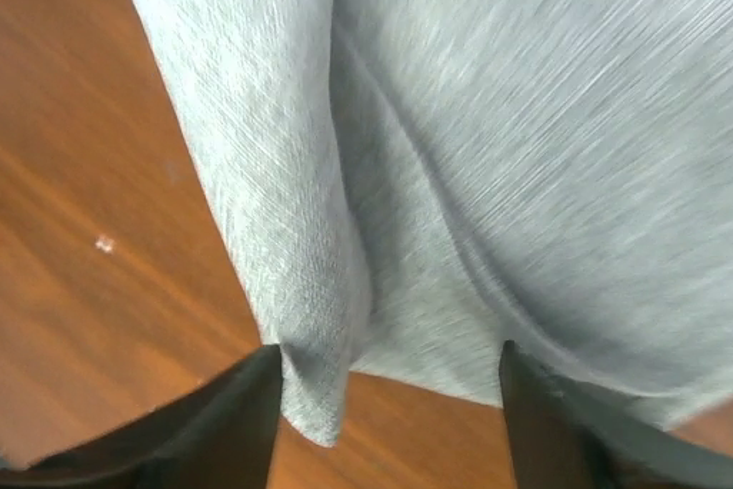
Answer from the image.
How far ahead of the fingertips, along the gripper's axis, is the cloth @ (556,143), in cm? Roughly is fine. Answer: about 4 centimeters
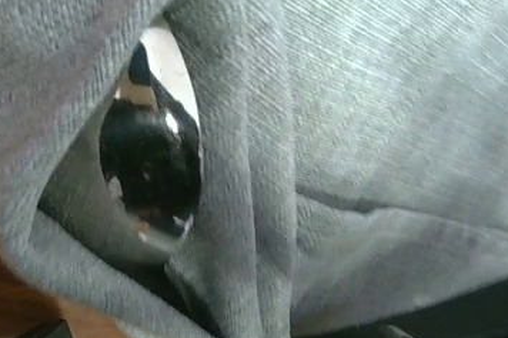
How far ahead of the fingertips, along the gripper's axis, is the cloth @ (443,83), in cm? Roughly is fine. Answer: about 7 centimeters
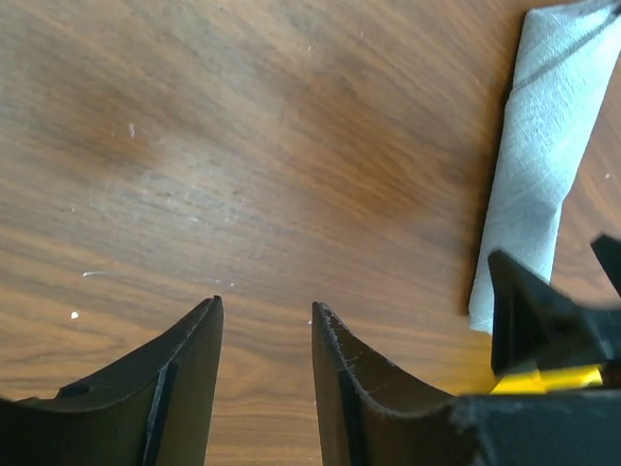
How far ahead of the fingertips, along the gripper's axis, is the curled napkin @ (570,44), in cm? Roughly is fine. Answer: about 15 centimeters
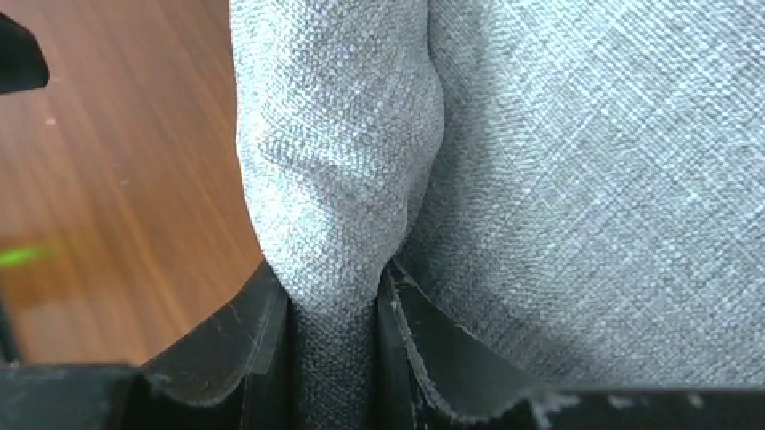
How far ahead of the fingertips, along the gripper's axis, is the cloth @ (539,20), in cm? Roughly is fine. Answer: about 1 centimeter
